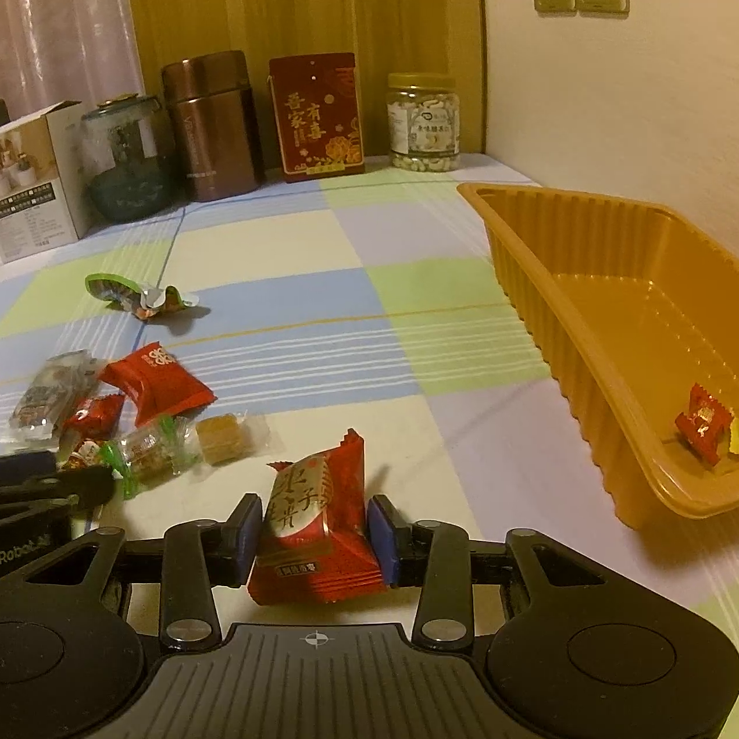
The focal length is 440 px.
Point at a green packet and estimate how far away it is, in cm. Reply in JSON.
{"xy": [153, 453], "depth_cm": 19.2}
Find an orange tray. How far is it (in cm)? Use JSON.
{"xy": [635, 309], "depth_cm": 25.5}
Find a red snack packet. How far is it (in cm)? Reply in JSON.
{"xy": [153, 379], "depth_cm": 21.9}
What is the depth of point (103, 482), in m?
0.173
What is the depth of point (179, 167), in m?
0.493
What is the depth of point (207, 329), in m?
0.284
